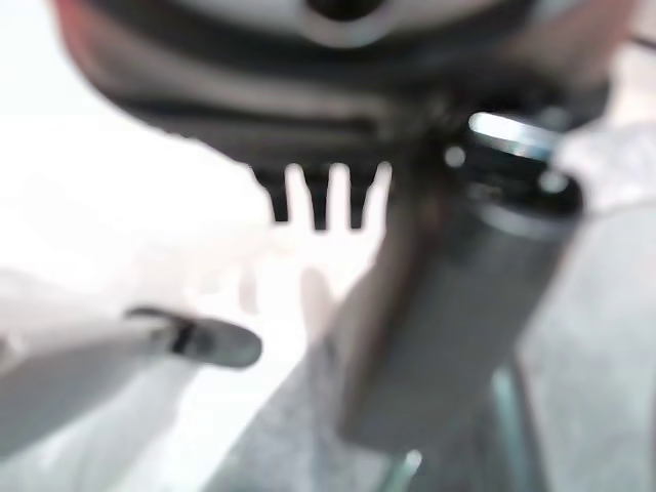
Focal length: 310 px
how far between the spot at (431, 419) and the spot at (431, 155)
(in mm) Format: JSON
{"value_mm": 61}
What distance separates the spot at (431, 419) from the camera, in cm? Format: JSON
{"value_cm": 7.5}
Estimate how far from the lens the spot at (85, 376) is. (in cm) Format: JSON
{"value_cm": 17.9}
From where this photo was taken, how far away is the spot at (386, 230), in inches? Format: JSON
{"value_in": 2.6}
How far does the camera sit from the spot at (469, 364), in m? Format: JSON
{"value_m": 0.061}
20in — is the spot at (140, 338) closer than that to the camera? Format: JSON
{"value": true}
